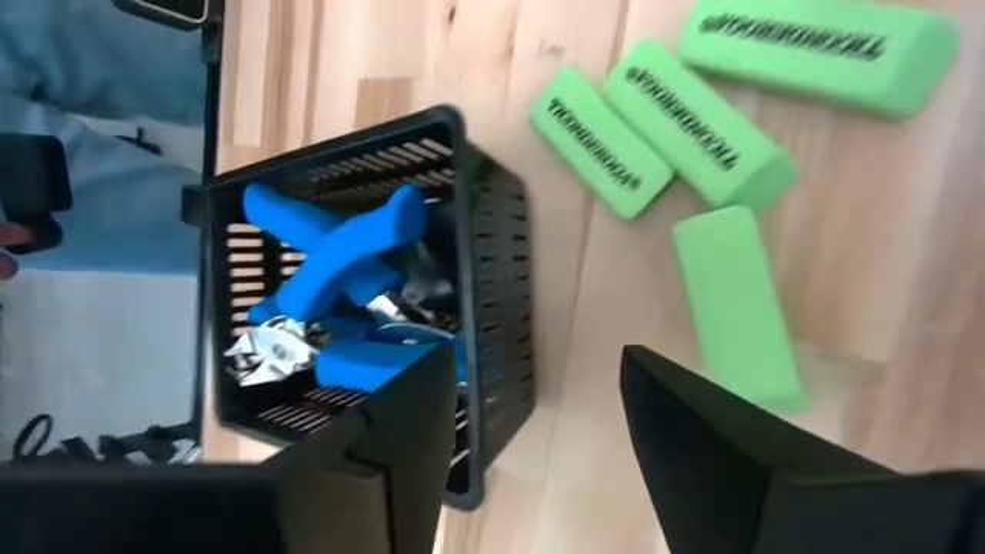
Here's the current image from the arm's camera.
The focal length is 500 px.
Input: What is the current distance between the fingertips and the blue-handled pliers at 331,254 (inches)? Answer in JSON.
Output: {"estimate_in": 3.4}
